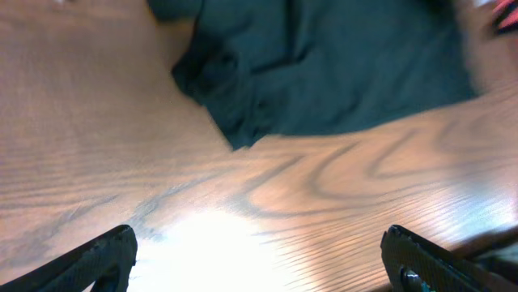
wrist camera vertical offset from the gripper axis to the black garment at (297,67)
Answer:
The black garment is 1.6 cm up.
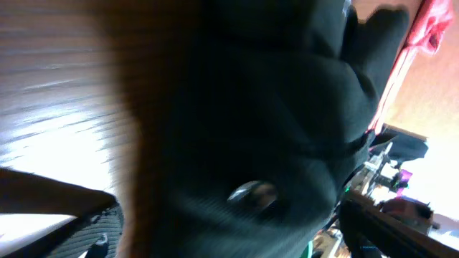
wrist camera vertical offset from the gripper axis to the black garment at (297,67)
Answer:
The black garment at (297,67) is 5.3 cm up.
